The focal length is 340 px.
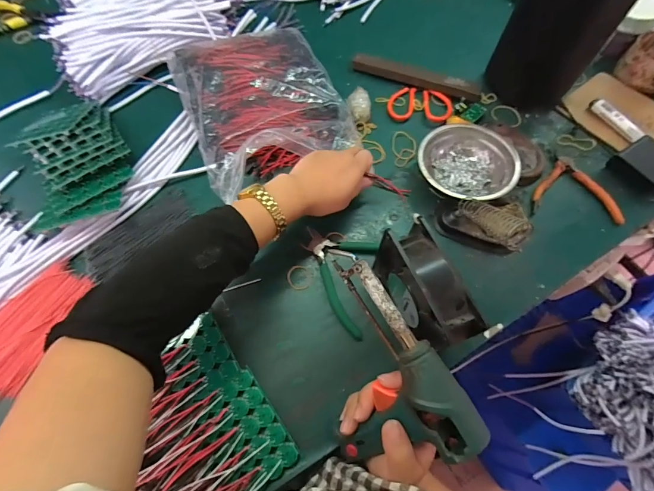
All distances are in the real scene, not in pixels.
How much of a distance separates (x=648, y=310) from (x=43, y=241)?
1.22m

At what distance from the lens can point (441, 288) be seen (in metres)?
0.30

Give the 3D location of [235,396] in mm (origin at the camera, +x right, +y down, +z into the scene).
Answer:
(-101, 165, 364)

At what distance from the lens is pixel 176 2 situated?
54.8 cm

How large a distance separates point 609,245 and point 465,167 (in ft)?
0.67

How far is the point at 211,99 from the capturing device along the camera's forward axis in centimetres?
48.2

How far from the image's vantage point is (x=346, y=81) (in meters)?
0.59

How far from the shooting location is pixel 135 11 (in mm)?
551

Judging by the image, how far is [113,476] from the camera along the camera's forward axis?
0.20 meters

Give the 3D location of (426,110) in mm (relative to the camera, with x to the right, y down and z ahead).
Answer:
(157, -214, 549)

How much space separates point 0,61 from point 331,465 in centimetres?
86.9

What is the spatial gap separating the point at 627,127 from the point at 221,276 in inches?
24.22

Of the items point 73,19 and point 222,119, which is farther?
point 73,19

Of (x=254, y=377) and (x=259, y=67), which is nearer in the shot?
(x=254, y=377)

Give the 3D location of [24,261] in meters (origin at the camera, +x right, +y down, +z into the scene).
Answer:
(-0.395, 0.021, 0.423)

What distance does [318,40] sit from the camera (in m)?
0.63

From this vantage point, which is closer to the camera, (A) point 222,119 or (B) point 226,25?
(A) point 222,119

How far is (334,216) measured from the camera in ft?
1.52

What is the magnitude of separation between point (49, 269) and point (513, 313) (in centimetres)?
58.4

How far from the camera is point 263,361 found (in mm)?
387

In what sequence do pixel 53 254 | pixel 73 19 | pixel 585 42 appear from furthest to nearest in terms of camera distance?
pixel 73 19
pixel 585 42
pixel 53 254

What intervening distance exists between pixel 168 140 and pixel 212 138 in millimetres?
99

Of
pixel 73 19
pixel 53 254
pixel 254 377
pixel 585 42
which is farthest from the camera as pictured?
pixel 73 19
